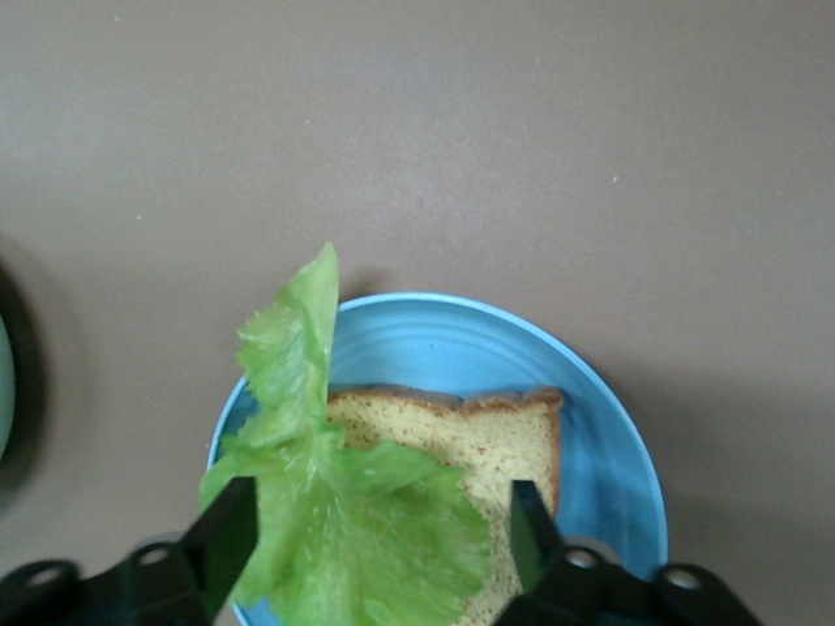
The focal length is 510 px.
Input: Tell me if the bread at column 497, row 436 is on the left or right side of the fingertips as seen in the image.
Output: right
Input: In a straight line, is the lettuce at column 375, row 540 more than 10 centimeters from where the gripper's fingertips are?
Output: no
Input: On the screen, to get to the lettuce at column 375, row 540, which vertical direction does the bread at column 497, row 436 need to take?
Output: down
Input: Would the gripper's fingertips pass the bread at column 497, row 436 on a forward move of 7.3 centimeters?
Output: yes
